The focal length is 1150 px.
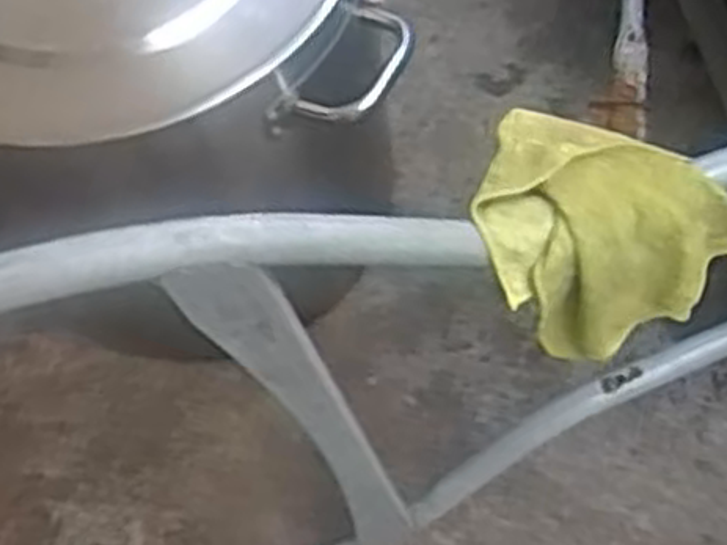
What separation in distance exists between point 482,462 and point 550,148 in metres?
0.373

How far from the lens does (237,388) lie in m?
1.224

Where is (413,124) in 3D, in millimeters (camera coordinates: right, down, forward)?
(60, -175, 1367)

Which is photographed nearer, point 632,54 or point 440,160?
point 632,54

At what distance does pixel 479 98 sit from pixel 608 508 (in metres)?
0.523

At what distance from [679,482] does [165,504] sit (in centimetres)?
52.0

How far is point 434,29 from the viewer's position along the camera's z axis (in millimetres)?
1437

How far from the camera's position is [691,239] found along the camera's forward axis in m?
0.732

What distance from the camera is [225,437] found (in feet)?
3.964

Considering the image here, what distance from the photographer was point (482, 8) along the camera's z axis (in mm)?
1448

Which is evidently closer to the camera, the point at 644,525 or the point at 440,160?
the point at 644,525

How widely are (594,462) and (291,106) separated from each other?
0.501 meters

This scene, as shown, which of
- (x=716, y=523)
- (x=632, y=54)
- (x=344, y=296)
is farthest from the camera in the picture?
(x=344, y=296)

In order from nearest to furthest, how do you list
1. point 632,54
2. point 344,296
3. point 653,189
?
1. point 653,189
2. point 632,54
3. point 344,296

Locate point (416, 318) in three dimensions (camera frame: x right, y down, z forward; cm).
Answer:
(5.9, 5.0, 125.8)

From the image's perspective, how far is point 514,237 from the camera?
70.4 centimetres

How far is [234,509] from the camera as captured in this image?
1.168 metres

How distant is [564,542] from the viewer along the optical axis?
1.133 meters

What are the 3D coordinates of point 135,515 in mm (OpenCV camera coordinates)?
(-227, 244, 1176)

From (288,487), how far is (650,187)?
0.587 metres

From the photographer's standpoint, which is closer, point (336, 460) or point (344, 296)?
point (336, 460)

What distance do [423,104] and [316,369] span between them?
27.58 inches

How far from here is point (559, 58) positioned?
137.9 cm
